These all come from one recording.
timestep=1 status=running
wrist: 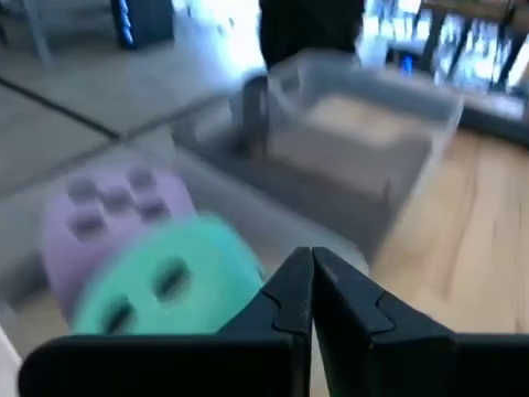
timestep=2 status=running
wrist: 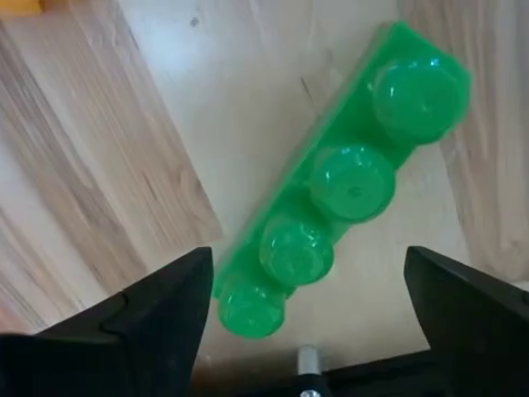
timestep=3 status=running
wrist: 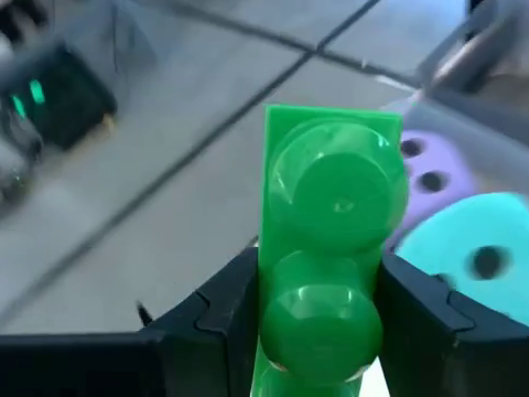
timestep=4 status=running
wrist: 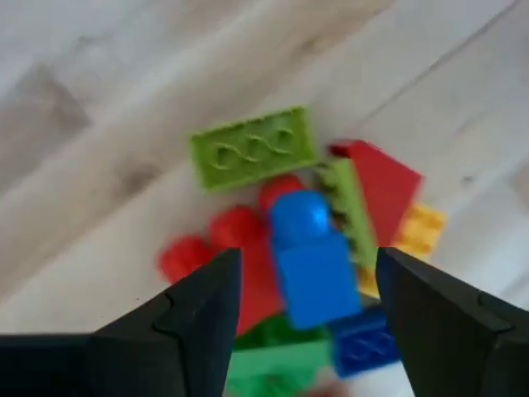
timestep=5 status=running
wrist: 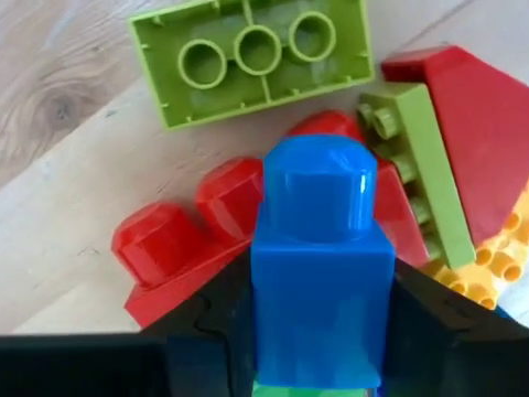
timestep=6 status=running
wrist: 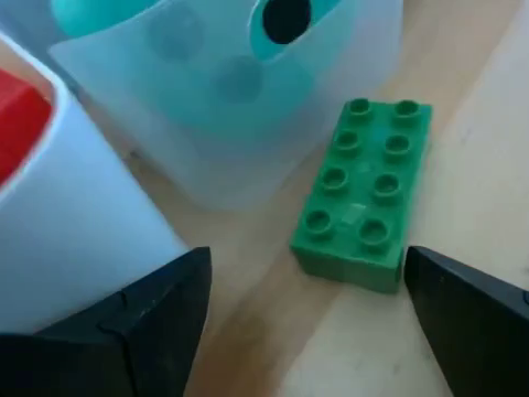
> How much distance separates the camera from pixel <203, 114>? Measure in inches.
4 inches
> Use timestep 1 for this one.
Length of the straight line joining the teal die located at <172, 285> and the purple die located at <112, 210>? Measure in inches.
3 inches
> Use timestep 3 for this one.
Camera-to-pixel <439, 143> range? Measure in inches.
9 inches
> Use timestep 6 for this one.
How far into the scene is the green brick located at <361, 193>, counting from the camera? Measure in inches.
4 inches
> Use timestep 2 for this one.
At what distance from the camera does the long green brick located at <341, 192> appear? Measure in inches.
4 inches
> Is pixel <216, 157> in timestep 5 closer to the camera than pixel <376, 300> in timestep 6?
No
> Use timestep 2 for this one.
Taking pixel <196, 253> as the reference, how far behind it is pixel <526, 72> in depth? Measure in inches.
1 inch
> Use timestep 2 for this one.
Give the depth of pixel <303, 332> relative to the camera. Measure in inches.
7 inches
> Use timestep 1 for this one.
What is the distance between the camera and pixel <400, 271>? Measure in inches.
11 inches
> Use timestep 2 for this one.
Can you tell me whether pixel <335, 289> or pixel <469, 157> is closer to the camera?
Pixel <469, 157>
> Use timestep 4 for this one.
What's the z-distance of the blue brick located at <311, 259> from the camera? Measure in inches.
6 inches
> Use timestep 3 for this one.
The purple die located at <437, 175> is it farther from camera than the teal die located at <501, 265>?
Yes
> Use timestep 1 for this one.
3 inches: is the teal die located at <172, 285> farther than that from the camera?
Yes
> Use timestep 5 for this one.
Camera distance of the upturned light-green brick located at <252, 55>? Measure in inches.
4 inches
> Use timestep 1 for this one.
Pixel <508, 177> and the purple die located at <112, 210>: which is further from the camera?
Pixel <508, 177>
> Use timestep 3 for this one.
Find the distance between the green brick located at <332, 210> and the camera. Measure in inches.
3 inches
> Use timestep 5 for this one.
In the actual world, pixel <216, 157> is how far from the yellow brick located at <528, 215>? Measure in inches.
5 inches
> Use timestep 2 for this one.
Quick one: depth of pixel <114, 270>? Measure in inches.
7 inches
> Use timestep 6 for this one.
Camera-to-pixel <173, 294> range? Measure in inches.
3 inches
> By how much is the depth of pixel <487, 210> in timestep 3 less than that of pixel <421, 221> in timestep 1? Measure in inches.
7 inches
